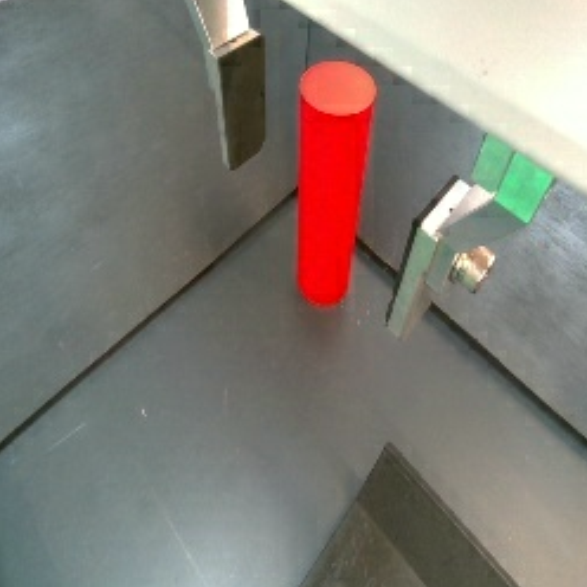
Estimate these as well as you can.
Along the camera's viewing axis, the upright cylinder at pixel (332,185) is 26 centimeters out.
Along the camera's viewing axis, the worktop at pixel (162,441) is 29 centimeters out.
Along the camera's viewing axis, the point at (405,207) is 35 centimeters out.
Along the camera's viewing axis, the point at (351,117) is 23 centimeters out.
Along the camera's viewing axis, the point at (50,252) is 29 centimeters out.
Along the camera's viewing axis, the point at (140,507) is 26 centimeters out.
